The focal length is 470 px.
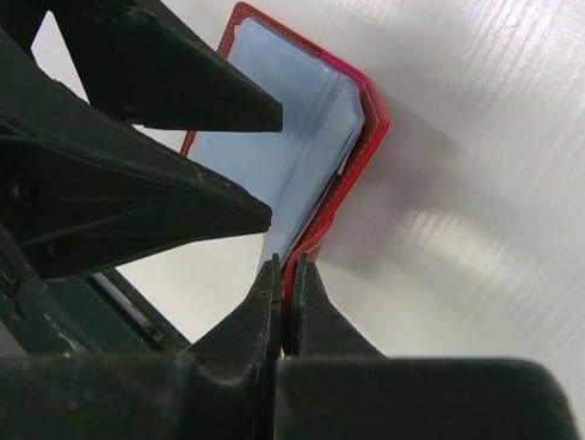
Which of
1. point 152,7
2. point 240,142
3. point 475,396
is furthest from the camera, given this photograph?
point 240,142

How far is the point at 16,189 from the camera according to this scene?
132 millimetres

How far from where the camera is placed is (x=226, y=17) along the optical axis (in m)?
0.255

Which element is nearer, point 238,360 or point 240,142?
point 238,360

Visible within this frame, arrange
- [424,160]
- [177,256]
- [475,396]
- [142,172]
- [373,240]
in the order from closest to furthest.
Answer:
[475,396], [142,172], [424,160], [373,240], [177,256]

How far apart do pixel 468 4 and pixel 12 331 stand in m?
0.479

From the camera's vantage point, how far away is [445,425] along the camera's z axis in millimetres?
31

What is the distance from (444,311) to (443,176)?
0.209 feet

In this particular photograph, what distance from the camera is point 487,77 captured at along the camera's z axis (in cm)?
18.9

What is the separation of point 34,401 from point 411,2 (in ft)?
0.689

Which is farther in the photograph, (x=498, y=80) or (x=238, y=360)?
(x=498, y=80)

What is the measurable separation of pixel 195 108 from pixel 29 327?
13.92 inches

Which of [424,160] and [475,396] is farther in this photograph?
[424,160]

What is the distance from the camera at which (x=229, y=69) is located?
0.178m

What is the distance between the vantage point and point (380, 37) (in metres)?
0.210

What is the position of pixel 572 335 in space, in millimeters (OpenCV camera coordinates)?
(116, 48, 189)

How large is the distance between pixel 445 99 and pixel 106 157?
142mm

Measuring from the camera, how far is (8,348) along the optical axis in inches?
18.59

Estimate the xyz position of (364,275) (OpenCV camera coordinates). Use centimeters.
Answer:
(3.7, 2.8, 23.8)

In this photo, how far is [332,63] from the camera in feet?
0.736

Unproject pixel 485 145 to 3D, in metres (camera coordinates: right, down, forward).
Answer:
(0.082, -0.032, 0.194)

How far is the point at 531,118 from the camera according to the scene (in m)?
0.182

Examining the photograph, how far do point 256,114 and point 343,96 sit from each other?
47mm
